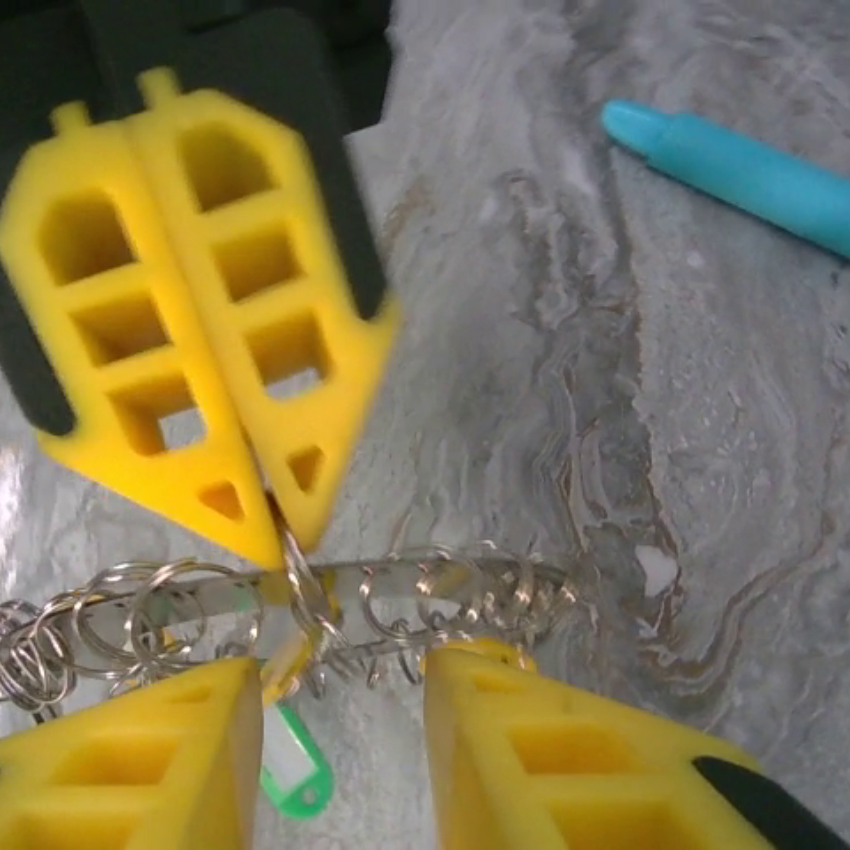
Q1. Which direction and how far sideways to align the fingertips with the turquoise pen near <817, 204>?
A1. Right: 253 millimeters.

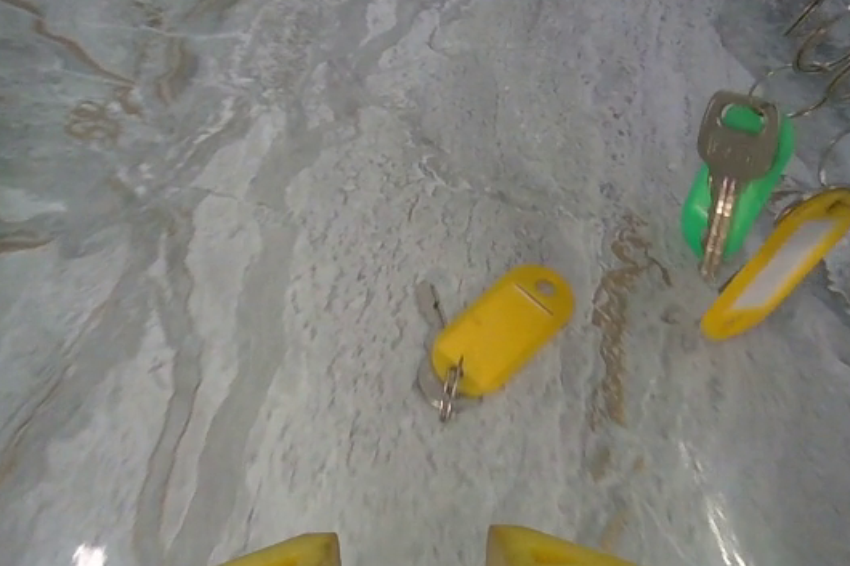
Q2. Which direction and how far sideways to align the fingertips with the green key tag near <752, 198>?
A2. Right: 90 millimeters.

